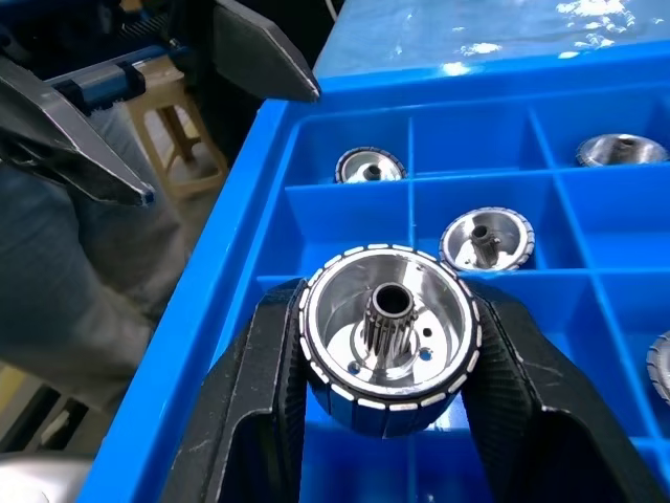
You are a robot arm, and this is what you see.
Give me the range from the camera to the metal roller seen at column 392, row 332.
0.074 m.
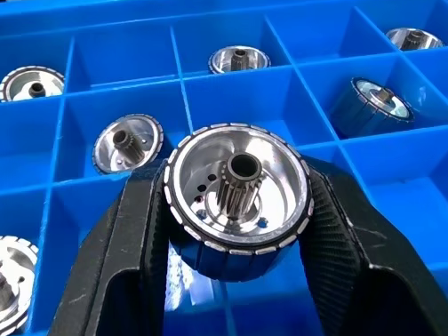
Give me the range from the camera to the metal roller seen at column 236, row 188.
0.076 m.
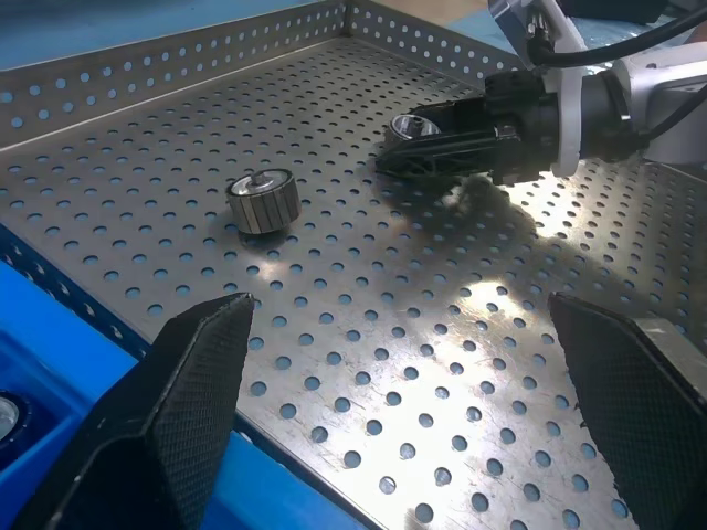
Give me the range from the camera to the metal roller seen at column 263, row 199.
0.219 m.
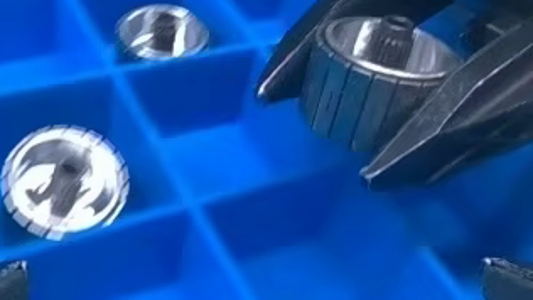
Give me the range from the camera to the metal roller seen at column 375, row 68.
0.162 m.
